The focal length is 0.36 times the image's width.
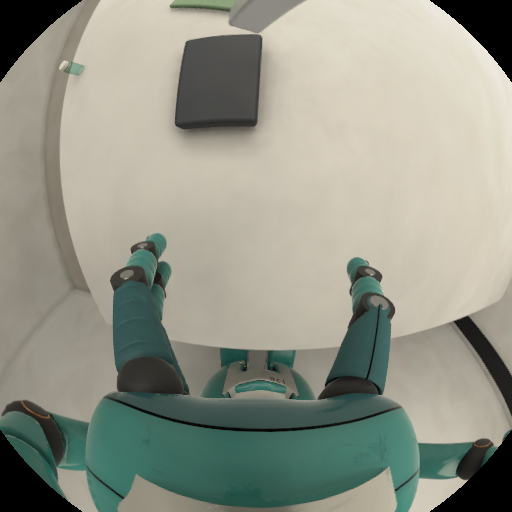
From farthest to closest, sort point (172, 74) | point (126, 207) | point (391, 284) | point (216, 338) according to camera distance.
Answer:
point (216, 338) → point (391, 284) → point (126, 207) → point (172, 74)

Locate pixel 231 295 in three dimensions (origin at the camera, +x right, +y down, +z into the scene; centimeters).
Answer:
(-4.2, 6.8, 31.3)

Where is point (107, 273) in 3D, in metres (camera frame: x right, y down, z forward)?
(-0.309, 0.036, 0.301)

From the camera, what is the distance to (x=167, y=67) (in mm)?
144

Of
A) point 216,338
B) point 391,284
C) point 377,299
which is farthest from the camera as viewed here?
point 216,338

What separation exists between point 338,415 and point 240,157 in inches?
9.83

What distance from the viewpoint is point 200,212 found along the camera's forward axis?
0.815 feet

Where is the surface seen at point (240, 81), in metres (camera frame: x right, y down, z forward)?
(-0.018, -0.198, 0.145)

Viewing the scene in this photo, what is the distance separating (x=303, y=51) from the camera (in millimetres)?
136

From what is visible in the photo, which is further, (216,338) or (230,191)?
(216,338)

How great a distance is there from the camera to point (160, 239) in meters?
0.114

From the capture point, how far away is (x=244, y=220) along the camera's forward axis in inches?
9.99

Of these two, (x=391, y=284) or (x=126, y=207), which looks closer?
(x=126, y=207)

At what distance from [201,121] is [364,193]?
23.8cm

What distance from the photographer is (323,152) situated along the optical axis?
0.683 feet

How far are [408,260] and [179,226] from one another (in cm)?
41.5

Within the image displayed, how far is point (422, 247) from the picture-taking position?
0.871 ft

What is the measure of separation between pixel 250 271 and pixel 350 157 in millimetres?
227

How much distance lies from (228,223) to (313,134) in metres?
0.169

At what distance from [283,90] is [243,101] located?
0.212 feet

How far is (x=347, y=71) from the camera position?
0.477 feet

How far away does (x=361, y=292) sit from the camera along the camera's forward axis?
0.088 metres

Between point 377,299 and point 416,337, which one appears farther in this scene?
point 416,337
